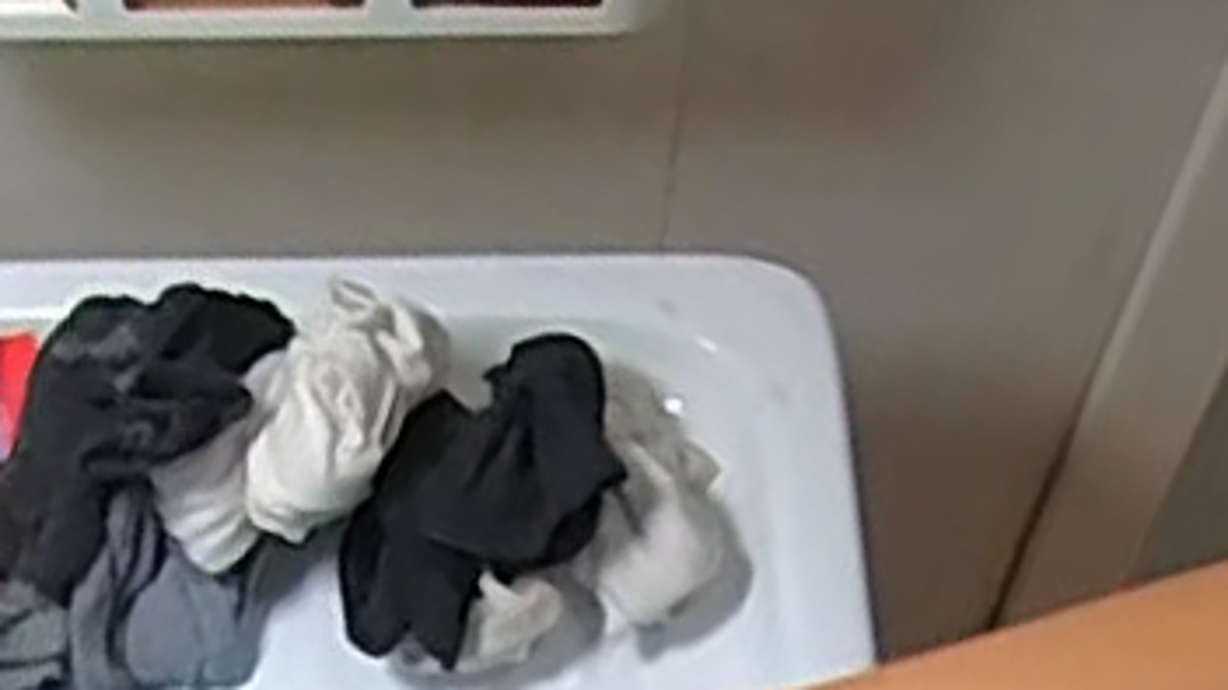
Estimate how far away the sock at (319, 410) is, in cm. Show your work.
Edges: (424, 311), (190, 563)
Physical span ≈ 10.4 cm
Span in the image = √((424 − 190)² + (563 − 311)²) = 344 px
Focal length ≈ 2150 px
Distance = focal length × physical span / span in the image = 2150 × 10.4 / 344 = 65.0 cm
